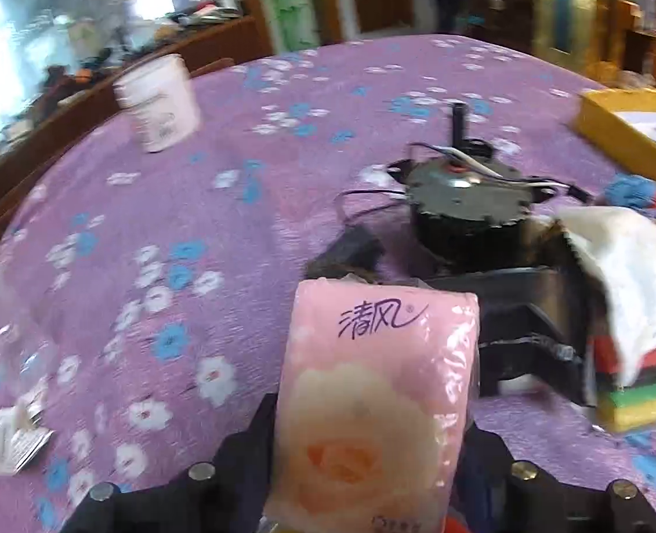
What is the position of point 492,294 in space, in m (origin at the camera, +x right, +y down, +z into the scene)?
(0.055, 0.009, 0.111)

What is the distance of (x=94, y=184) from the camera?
1.274 ft

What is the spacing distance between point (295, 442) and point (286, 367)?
0.02m

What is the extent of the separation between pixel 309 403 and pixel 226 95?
50.5 centimetres

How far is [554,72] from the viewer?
15.93 inches

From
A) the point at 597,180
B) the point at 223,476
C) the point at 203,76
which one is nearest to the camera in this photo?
the point at 223,476

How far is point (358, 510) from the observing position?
0.08 meters

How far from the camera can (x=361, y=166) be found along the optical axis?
0.868 feet

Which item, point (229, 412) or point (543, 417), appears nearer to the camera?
point (543, 417)

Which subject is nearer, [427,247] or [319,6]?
[427,247]

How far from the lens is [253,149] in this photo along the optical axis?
0.33 meters

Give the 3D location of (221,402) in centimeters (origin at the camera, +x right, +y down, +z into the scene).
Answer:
(-5.1, 6.2, 15.4)

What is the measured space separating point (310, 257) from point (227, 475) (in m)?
0.15

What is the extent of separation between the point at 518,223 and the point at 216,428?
0.515 feet

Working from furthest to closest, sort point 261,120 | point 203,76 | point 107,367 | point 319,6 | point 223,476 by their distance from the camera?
point 319,6 → point 203,76 → point 261,120 → point 107,367 → point 223,476

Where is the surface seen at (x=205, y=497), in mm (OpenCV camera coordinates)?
(-28, 49, 63)

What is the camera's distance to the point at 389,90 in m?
0.38

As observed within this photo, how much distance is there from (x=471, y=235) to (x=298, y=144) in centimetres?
22.8

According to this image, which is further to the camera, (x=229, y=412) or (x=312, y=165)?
(x=312, y=165)

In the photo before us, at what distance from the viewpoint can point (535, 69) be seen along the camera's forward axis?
1.352 feet

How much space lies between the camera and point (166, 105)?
36.4cm

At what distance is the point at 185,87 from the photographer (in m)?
0.38

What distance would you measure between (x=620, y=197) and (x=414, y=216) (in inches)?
6.05
